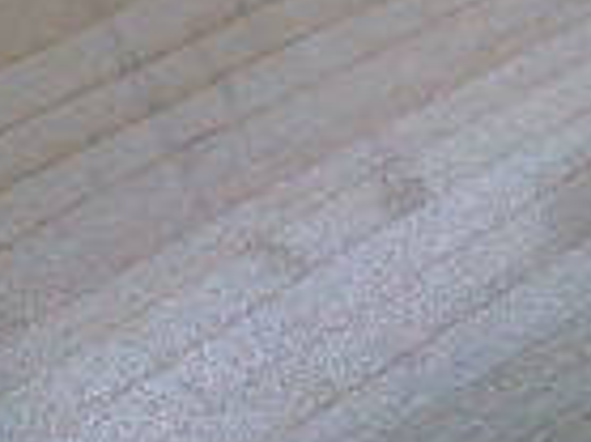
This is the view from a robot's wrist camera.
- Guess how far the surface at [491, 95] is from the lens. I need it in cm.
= 11.4
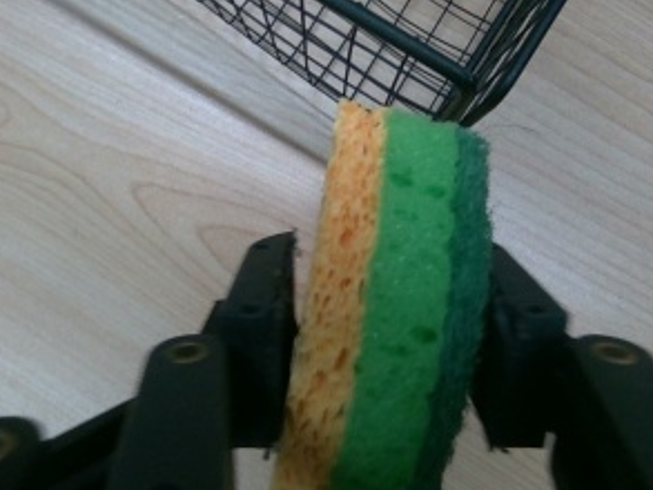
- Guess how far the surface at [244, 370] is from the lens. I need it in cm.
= 7.3
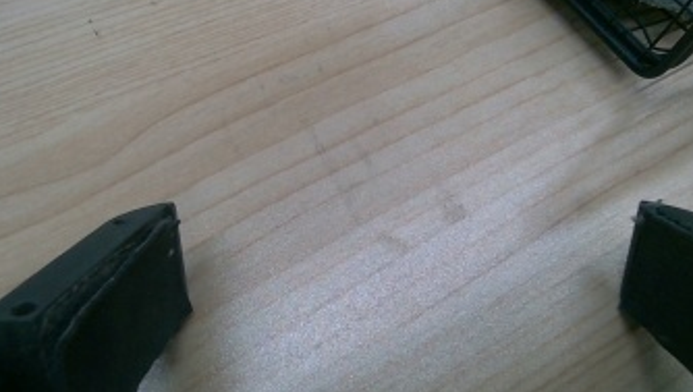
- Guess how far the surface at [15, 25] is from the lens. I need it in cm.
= 13.3
